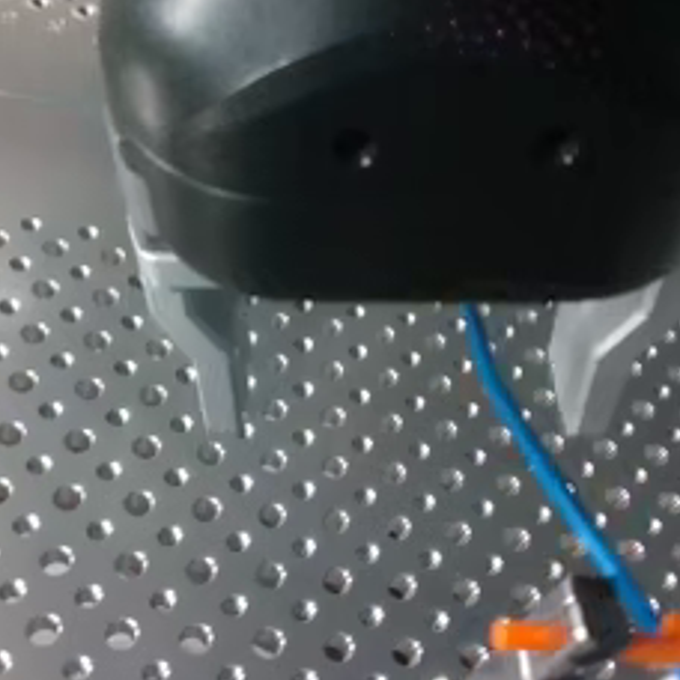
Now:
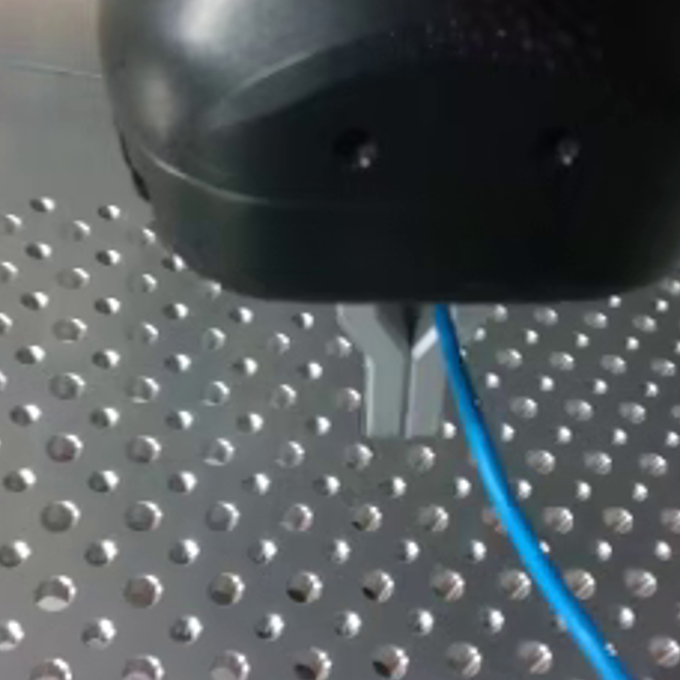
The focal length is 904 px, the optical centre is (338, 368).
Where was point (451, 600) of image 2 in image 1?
[469, 605]
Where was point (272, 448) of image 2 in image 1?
[320, 461]
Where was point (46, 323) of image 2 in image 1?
[137, 340]
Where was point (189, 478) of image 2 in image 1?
[246, 480]
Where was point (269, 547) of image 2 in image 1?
[310, 543]
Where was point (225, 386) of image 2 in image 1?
[284, 404]
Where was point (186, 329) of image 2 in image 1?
[255, 353]
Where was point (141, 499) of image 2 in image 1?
[204, 495]
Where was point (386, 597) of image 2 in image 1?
[408, 598]
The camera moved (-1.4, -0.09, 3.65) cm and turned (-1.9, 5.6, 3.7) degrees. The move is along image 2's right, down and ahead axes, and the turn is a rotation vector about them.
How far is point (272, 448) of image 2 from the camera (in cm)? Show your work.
Match in image 1: (320, 461)
Lens distortion: small
Without the rotation = (320, 461) rotated by (1.9, -5.6, -3.7) degrees = (237, 435)
Parallax in x = 237 - 272 = -35 px
Pixels from centre = 237 - 338 = -101 px
Depth = (focal length × move right - pixels from centre × move ahead) / parallax = (904 × (-1.4) - (-101) × 3.65) / (-35) = (-1265.6 - (-368.65)) / (-35) = -896.95 / (-35) = 25.6 cm
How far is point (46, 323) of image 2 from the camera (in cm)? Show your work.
Match in image 1: (137, 340)
Lens distortion: small
Without the rotation = (137, 340) rotated by (1.9, -5.6, -3.7) degrees = (39, 325)
Parallax in x = 39 - 46 = -7 px, too small to triangulate
Depth by eye ≈ 25.8 cm
